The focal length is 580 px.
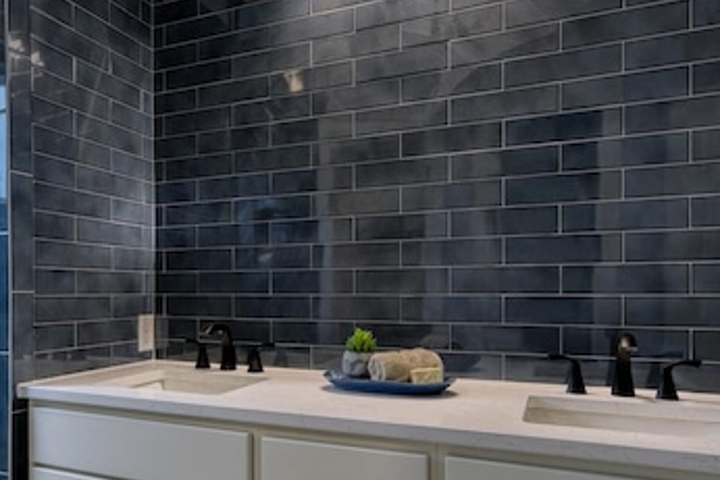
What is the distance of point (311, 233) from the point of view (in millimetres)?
1960

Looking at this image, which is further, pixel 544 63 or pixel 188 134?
pixel 188 134

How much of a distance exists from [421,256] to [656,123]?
701 mm

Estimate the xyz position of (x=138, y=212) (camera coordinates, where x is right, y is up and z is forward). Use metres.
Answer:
(-0.83, 0.10, 2.05)

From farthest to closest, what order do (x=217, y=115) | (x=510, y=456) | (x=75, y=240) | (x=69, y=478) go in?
(x=217, y=115)
(x=75, y=240)
(x=69, y=478)
(x=510, y=456)

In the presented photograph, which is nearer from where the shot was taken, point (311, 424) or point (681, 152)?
point (311, 424)

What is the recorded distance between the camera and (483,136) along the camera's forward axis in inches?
71.0

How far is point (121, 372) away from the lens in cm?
181

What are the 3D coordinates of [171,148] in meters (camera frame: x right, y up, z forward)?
(-0.72, 0.34, 2.14)

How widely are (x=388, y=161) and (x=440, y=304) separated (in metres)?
0.48

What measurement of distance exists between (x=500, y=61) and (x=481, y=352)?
2.80 feet

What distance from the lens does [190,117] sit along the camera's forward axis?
83.6 inches

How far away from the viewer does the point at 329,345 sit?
1918 millimetres

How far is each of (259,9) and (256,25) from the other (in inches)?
2.3

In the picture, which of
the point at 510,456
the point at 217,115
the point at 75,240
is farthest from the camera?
the point at 217,115

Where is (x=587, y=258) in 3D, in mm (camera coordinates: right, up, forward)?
(609, -60, 1689)

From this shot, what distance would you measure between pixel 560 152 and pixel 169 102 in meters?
1.37

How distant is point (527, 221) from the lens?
1.74 meters

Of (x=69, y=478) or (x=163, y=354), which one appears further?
(x=163, y=354)

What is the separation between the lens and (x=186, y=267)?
6.86 ft

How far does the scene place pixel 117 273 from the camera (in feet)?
6.29

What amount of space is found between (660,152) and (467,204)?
50 cm

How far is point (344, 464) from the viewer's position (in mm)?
1214
